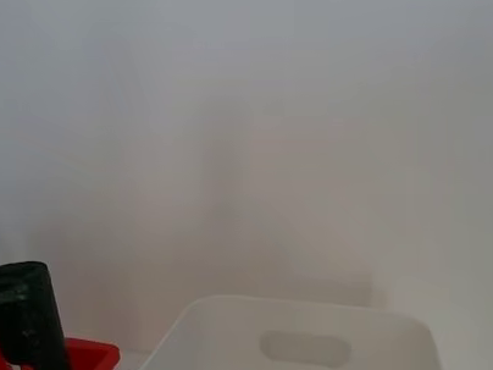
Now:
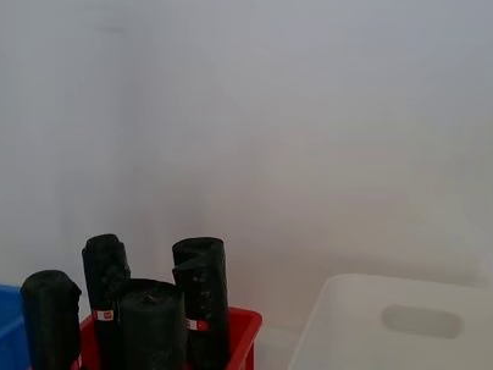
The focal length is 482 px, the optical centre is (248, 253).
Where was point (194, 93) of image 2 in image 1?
[35, 87]
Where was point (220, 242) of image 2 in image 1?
[43, 266]
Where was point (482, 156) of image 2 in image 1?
[364, 154]
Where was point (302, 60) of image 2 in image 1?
[152, 45]
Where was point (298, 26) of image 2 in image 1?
[143, 4]
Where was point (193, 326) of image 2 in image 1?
out of view
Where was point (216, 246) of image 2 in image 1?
[38, 271]
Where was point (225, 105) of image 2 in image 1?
[71, 101]
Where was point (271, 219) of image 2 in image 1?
[139, 233]
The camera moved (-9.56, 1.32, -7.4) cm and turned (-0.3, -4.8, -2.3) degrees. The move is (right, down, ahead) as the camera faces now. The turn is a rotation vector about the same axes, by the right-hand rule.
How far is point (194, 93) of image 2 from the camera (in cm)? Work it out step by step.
Same point in image 1: (35, 87)
Lens distortion: small
Corrected for the turn = (35, 87) rotated by (0.3, 4.8, 2.3) degrees = (88, 82)
Disparity in x = 88 − 194 = -106 px
Pixels from centre = 88 − 248 = -160 px
Depth = (focal length × move right − pixels from centre × move ahead) ÷ disparity = (482 × (-9.56) − (-160) × (-7.4)) ÷ (-106) = (-4607.92 − 1184) ÷ (-106) = -5791.92 ÷ (-106) = 54.6 cm
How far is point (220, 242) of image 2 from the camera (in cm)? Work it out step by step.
Same point in image 1: (43, 266)
Lens distortion: small
Corrected for the turn = (43, 266) rotated by (0.3, 4.8, 2.3) degrees = (89, 256)
Disparity in x = 89 − 220 = -131 px
Pixels from centre = 89 − 248 = -159 px
Depth = (focal length × move right − pixels from centre × move ahead) ÷ disparity = (482 × (-9.56) − (-159) × (-7.4)) ÷ (-131) = (-4607.92 − 1176.6) ÷ (-131) = -5784.52 ÷ (-131) = 44.2 cm
